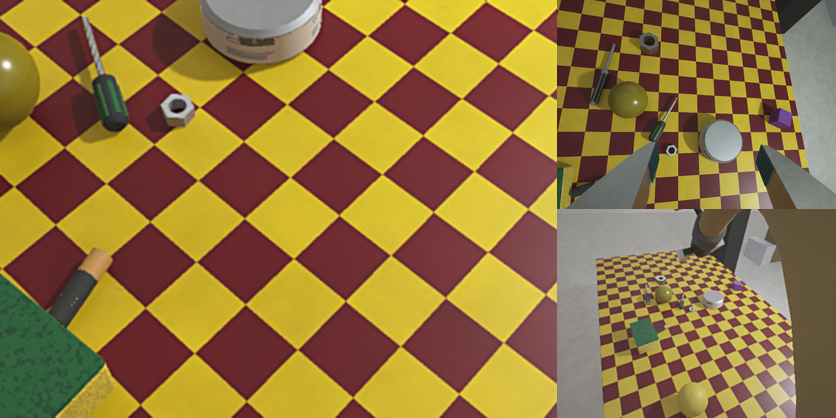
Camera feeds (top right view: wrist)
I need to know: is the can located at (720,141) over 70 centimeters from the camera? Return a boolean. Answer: false
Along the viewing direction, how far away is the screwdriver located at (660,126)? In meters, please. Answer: about 0.311 meters
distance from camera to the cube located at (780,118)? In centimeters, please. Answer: about 36.7 centimeters
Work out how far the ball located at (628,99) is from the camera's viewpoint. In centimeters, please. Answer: about 26.2 centimeters
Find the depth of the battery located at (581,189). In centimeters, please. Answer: about 25.7 centimeters
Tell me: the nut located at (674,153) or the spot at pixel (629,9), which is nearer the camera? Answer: the nut located at (674,153)
